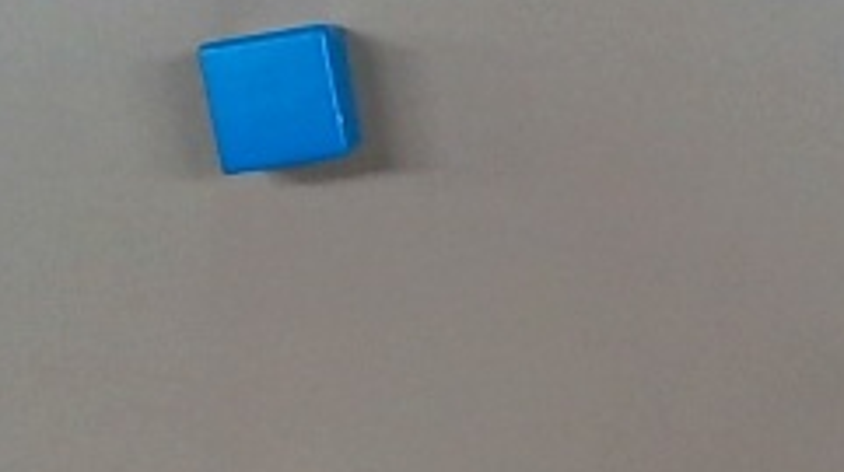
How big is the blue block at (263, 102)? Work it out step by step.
True size: about 5.5 cm
Edge pixels: (211, 111), (353, 87)
Size in the image = sqrt((353 - 211)^2 + (111 - 87)^2) = 144 px
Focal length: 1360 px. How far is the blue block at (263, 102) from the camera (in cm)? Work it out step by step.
Depth = focal length * true size / size in the image = 1360 * 5.5 / 144 = 51.9 cm
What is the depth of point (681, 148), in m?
0.553
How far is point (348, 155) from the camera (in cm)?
51.8
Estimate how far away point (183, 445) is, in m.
0.597
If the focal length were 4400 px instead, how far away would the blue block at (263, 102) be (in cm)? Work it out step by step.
Depth = focal length * true size / size in the image = 4400 * 5.5 / 144 = 168.1 cm
